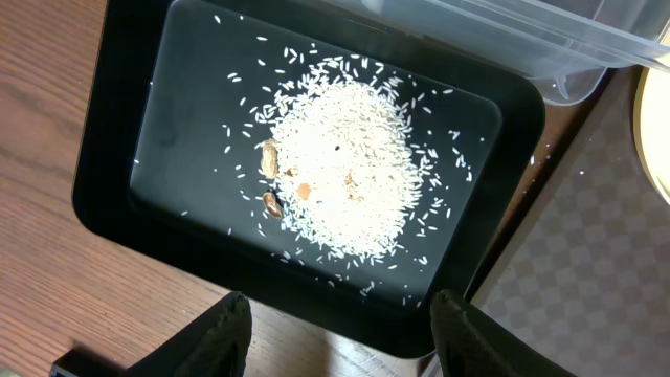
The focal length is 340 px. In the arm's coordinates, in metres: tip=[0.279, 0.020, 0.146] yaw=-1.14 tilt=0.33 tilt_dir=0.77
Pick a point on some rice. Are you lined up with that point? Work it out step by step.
Rice: pixel (340, 183)
Where the gripper would land: (360, 206)
Offset right in the picture: about -0.014 m
Offset up in the picture: about 0.016 m
Picture right, in the arm's axes = (cos(yaw), sin(yaw)) = (cos(-1.14), sin(-1.14)) = (0.418, -0.909)
Picture up, in the arm's axes = (-sin(yaw), cos(yaw)) = (0.909, 0.418)
Move = offset right * picture right + offset up * picture up = -0.014 * (0.418, -0.909) + 0.016 * (0.909, 0.418) = (0.009, 0.019) m
Goal = tip + move = (0.279, 0.020) + (0.009, 0.019) = (0.288, 0.039) m
Distance to move = sqrt(0.009^2 + 0.019^2) = 0.021 m
Lined up (within 0.02 m)? 0.021 >= 0.02, so no
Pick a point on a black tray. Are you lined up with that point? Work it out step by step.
Black tray: pixel (115, 199)
Where the gripper would land: (360, 206)
Offset right in the picture: about -0.192 m
Offset up in the picture: about -0.001 m
Picture right, in the arm's axes = (cos(yaw), sin(yaw)) = (cos(-1.14), sin(-1.14)) = (0.418, -0.909)
Picture up, in the arm's axes = (-sin(yaw), cos(yaw)) = (0.909, 0.418)
Move = offset right * picture right + offset up * picture up = -0.192 * (0.418, -0.909) + (-0.001) * (0.909, 0.418) = (-0.081, 0.174) m
Goal = tip + move = (0.279, 0.020) + (-0.081, 0.174) = (0.198, 0.194) m
Distance to move = sqrt((-0.081)^2 + 0.174^2) = 0.192 m
Lined up (within 0.02 m)? 0.192 >= 0.02, so no
